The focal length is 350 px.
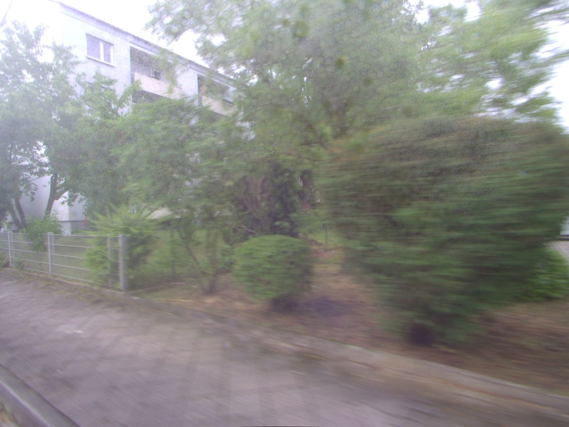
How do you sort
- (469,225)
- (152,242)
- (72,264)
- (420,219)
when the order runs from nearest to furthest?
(469,225)
(420,219)
(152,242)
(72,264)

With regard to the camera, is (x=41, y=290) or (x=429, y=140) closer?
(x=429, y=140)

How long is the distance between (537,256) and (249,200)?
7.75 meters

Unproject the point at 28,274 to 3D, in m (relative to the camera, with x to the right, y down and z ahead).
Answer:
(-5.86, 1.36, 7.88)

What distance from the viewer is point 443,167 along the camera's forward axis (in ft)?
7.96

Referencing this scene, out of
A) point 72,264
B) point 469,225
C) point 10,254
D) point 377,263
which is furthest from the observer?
point 10,254

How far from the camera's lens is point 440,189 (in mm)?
2540

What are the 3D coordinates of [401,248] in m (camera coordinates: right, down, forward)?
(1.06, 0.31, 3.18)

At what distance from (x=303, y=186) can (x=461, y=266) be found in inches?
794

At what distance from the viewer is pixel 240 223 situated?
30.7 feet

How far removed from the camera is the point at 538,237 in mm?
2277

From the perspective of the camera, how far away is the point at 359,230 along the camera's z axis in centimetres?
307

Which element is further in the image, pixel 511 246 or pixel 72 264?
pixel 72 264

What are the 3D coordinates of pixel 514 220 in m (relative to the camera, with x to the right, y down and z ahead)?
(1.48, 0.04, 2.28)

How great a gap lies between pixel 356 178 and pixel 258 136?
3.36 meters

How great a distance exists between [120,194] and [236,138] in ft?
19.4

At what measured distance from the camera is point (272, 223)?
27.7 feet

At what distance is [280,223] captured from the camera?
8.43 metres

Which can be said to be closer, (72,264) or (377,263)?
(377,263)

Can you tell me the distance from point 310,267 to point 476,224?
7.23 feet

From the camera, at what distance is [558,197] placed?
233cm

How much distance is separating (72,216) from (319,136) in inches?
740

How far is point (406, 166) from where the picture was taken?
2.52 m
